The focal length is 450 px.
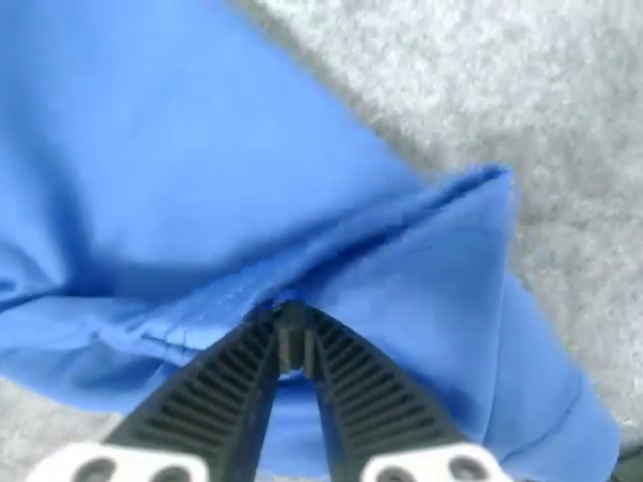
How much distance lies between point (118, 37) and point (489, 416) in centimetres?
16.2

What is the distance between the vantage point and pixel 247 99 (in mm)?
138

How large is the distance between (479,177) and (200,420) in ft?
0.323

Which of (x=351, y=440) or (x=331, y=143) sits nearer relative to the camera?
(x=351, y=440)

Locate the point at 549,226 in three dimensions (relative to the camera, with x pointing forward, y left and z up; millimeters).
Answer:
(159, -76, 5)

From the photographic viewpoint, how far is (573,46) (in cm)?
13.9

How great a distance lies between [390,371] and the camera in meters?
0.100

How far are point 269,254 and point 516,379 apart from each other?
0.090 m

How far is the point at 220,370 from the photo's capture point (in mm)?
100

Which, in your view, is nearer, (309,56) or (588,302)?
(309,56)

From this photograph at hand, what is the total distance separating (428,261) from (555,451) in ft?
0.271

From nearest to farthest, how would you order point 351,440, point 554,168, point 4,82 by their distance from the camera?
point 351,440, point 4,82, point 554,168

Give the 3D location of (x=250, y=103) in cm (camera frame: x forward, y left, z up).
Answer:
(13.8, 2.5, 4.2)

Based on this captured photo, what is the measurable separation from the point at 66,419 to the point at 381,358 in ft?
0.497

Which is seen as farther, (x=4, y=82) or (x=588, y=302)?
(x=588, y=302)

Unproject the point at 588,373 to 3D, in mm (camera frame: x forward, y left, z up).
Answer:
(181, -102, -52)

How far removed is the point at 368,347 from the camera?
0.358ft

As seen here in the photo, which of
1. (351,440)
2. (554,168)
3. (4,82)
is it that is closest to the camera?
(351,440)

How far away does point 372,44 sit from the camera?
0.137 metres

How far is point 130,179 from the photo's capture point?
139mm

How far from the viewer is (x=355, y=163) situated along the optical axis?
137mm

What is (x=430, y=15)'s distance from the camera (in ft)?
0.443

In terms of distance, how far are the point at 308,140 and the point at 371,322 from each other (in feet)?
0.195
